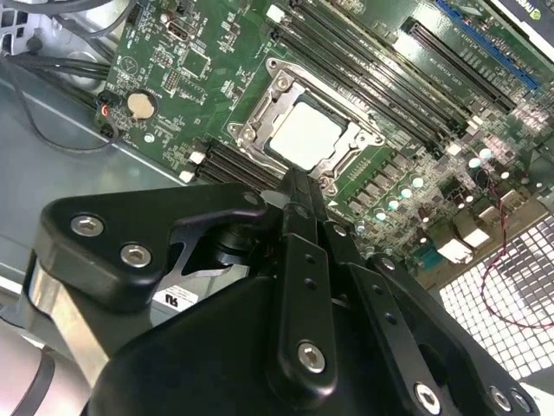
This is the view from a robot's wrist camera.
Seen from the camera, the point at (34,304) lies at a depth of 3.0 in.
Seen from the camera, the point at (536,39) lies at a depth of 5.9 in.
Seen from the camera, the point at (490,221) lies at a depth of 10.6 in.
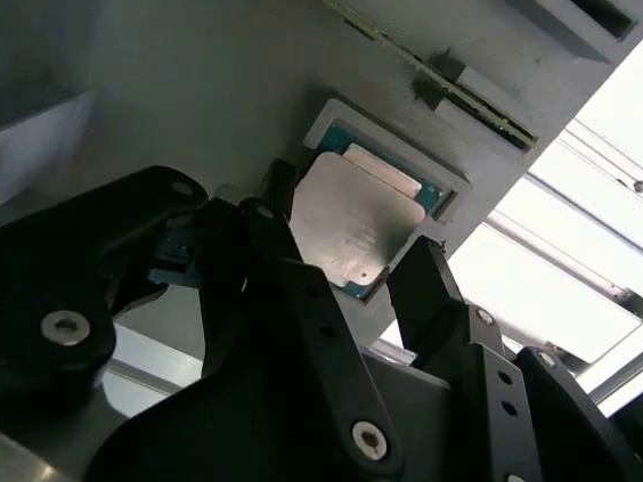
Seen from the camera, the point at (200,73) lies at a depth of 5.8 in.
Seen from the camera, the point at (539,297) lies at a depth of 7.7 in.
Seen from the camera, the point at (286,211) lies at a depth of 4.8 in.
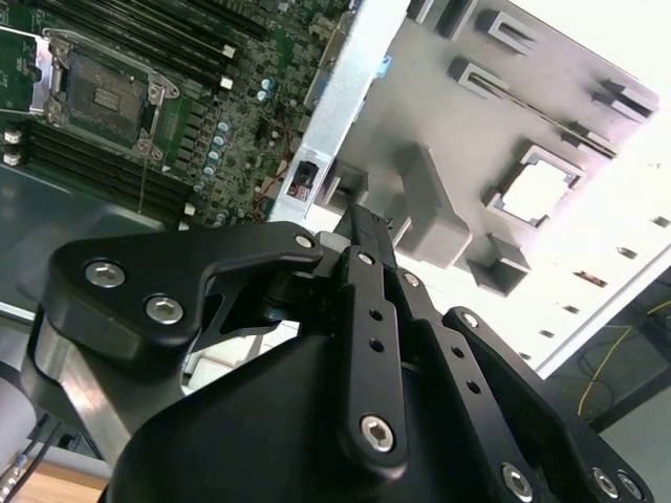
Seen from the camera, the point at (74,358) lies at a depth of 2.8 in.
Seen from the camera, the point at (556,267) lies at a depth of 16.4 in.
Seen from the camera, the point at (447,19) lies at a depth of 11.5 in.
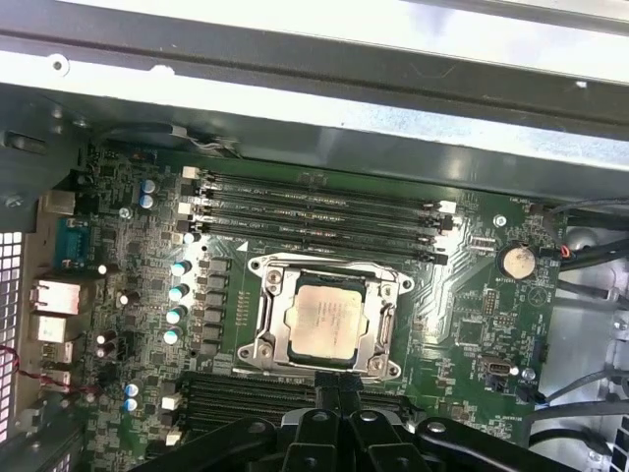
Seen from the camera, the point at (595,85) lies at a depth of 3.5 in.
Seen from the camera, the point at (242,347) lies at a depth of 9.6 in.
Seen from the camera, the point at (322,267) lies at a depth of 9.5 in.
